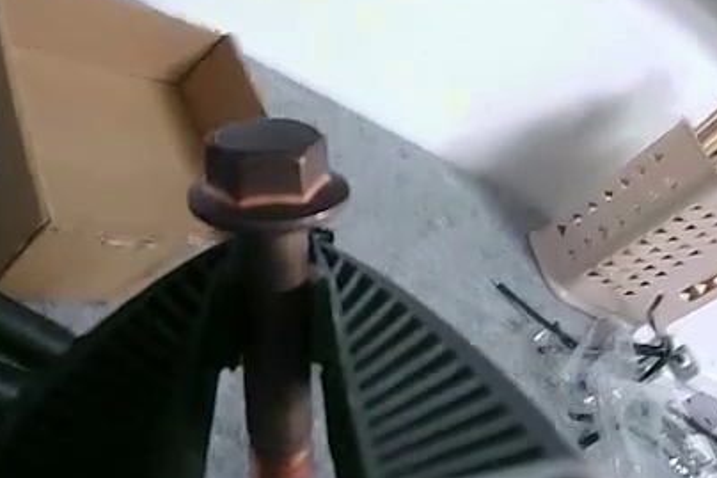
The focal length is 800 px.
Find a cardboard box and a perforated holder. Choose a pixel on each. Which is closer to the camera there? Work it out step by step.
Cardboard box: at (89, 96), depth ≈ 42.0 cm
Perforated holder: at (668, 230), depth ≈ 59.4 cm
Compare the depths: 42.0 < 59.4
Answer: cardboard box
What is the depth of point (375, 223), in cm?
53.2
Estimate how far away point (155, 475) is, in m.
0.09
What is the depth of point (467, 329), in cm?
51.7
